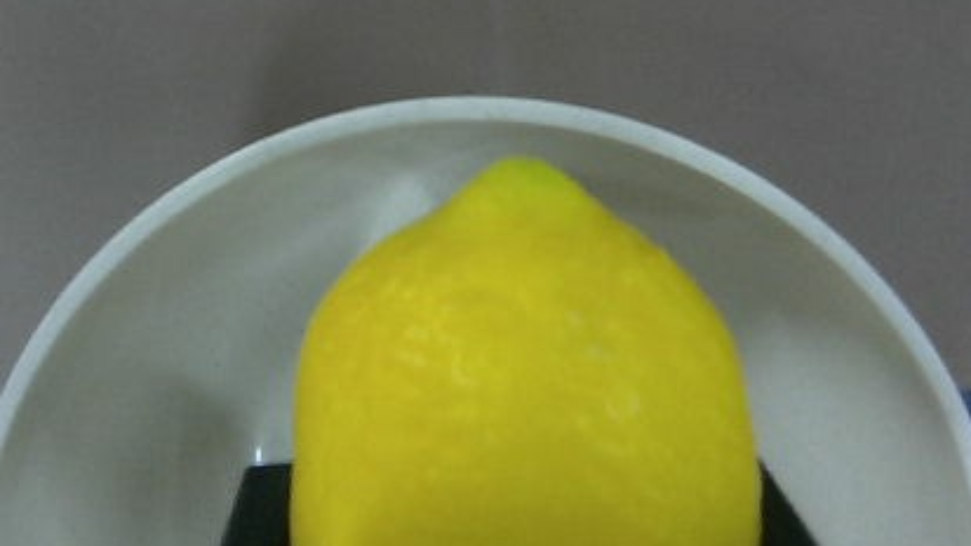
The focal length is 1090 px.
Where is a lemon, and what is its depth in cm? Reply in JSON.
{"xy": [525, 500], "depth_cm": 11.5}
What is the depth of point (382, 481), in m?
0.118
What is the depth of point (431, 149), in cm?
18.1
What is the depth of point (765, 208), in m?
0.175
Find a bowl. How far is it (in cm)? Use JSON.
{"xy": [149, 387], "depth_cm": 19.3}
